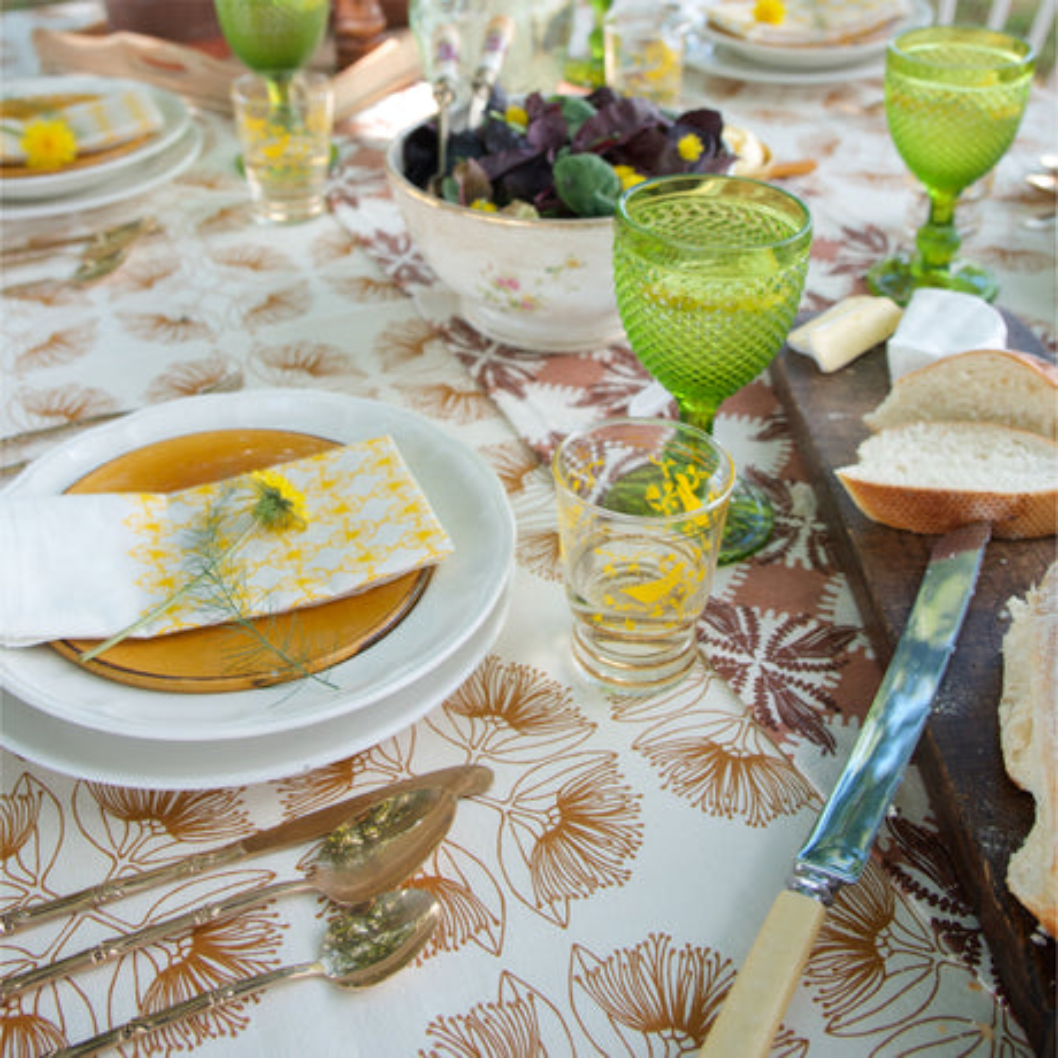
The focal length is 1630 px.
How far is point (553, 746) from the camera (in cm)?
67.3
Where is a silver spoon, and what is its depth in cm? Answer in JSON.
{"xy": [445, 95], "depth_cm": 89.7}
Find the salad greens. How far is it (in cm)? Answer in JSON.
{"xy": [566, 152], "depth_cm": 88.0}
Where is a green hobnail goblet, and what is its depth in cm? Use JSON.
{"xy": [711, 300], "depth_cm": 72.2}
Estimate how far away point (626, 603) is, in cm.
68.7
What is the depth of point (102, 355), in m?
0.928
